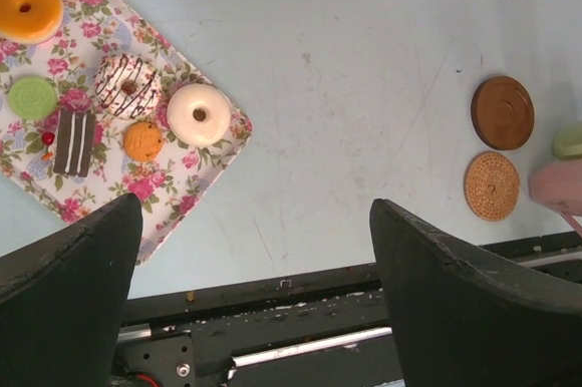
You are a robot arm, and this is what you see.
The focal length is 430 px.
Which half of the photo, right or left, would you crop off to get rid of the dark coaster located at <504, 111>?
Right
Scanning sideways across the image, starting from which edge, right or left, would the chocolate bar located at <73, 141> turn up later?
Right
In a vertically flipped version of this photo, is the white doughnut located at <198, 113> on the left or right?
Left
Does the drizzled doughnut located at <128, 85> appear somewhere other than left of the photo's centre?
No
